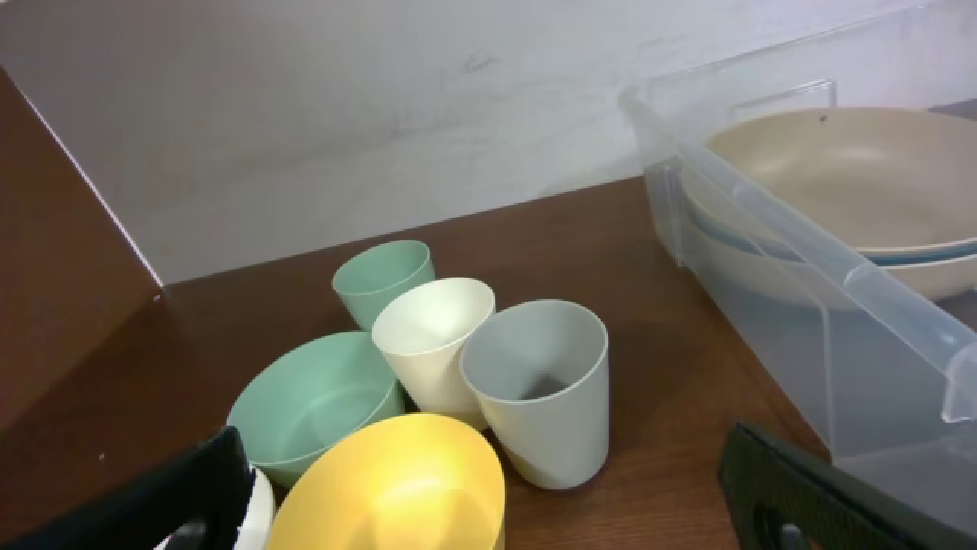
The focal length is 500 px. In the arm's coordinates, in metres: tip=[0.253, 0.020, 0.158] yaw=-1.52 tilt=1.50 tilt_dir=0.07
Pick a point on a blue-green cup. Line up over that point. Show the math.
Blue-green cup: pixel (391, 268)
Spot straight below the gripper: below the picture
Offset right in the picture: about -0.109 m
Offset up in the picture: about 0.292 m
Picture right, in the arm's axes = (cos(yaw), sin(yaw)) = (cos(-1.52), sin(-1.52)) = (0.051, -0.999)
Picture up, in the arm's axes = (-sin(yaw), cos(yaw)) = (0.999, 0.051)
Move = offset right * picture right + offset up * picture up = -0.109 * (0.051, -0.999) + 0.292 * (0.999, 0.051) = (0.286, 0.124) m
Goal = tip + move = (0.253, 0.020) + (0.286, 0.124) = (0.539, 0.144) m
Distance to move = sqrt(0.286^2 + 0.124^2) = 0.312 m
Already lined up (within 0.02 m)? 0.312 >= 0.02, so no
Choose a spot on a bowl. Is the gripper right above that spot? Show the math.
Bowl: pixel (402, 491)
Spot straight below the gripper: below the picture
Offset right in the picture: about -0.094 m
Offset up in the picture: about 0.122 m
Picture right, in the arm's axes = (cos(yaw), sin(yaw)) = (cos(-1.52), sin(-1.52)) = (0.051, -0.999)
Picture up, in the arm's axes = (-sin(yaw), cos(yaw)) = (0.999, 0.051)
Move = offset right * picture right + offset up * picture up = -0.094 * (0.051, -0.999) + 0.122 * (0.999, 0.051) = (0.117, 0.100) m
Goal = tip + move = (0.253, 0.020) + (0.117, 0.100) = (0.370, 0.120) m
Distance to move = sqrt(0.117^2 + 0.100^2) = 0.154 m
Lined up (within 0.02 m)? 0.154 >= 0.02, so no
